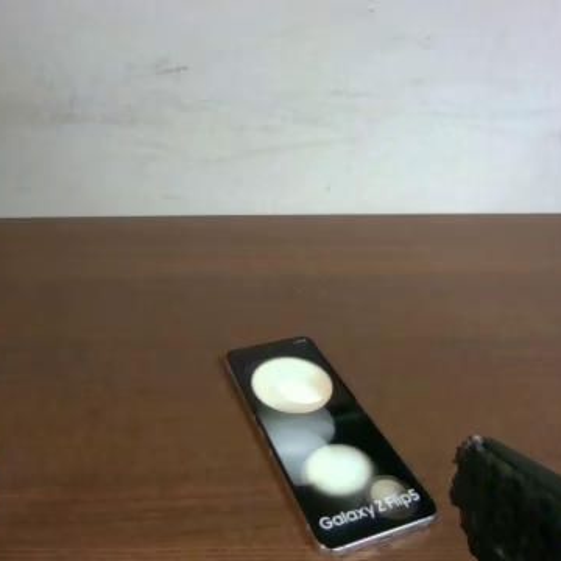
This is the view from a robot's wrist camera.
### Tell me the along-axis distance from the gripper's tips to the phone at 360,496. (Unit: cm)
approx. 12.7 cm

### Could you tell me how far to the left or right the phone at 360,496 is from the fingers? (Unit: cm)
right by 7.2 cm

